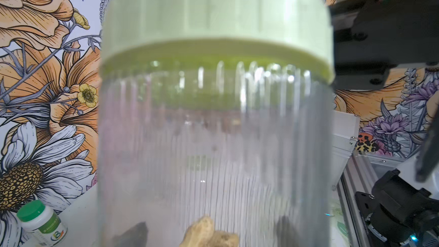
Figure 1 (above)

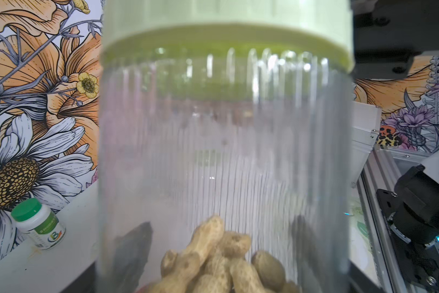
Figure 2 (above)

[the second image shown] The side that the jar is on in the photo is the left.
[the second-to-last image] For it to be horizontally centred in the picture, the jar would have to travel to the right.
